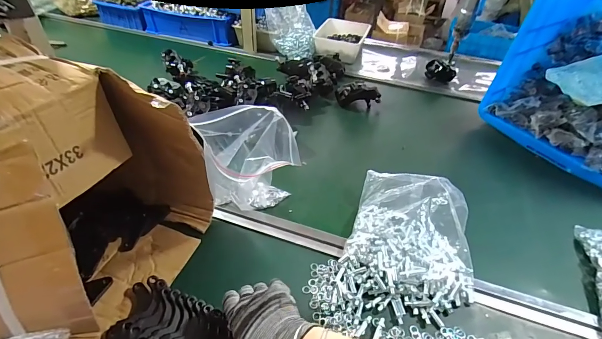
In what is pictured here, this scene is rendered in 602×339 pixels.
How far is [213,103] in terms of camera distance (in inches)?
31.45

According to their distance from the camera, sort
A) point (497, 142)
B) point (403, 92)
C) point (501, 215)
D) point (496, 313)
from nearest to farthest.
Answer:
1. point (496, 313)
2. point (501, 215)
3. point (497, 142)
4. point (403, 92)

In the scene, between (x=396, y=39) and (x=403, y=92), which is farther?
(x=396, y=39)

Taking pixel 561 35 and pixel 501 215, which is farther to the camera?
pixel 561 35

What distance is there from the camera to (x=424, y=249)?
545mm

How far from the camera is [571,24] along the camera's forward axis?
842 mm

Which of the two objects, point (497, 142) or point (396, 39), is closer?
point (497, 142)

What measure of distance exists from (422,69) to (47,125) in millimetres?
1053

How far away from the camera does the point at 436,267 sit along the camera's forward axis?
0.513 metres

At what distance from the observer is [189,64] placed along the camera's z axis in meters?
1.017

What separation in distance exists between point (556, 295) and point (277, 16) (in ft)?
3.383

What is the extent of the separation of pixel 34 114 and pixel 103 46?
3.805 feet

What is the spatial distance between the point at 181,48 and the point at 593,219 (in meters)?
1.316

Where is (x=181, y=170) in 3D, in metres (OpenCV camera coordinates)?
(-0.199, 0.002, 0.564)

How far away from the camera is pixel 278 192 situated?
0.658 m

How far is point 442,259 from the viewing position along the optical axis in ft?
1.733

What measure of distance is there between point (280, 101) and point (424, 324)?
1.883 feet

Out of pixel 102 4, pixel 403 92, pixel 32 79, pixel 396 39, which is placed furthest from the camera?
pixel 396 39

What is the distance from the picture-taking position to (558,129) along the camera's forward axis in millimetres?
765

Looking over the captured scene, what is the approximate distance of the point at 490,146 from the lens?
835mm

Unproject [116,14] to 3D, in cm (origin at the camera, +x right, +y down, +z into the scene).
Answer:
(-69.3, -58.3, 127.7)

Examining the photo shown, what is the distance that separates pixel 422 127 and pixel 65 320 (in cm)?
83.1

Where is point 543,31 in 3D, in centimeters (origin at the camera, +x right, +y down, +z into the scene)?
(57.1, -32.5, 80.1)
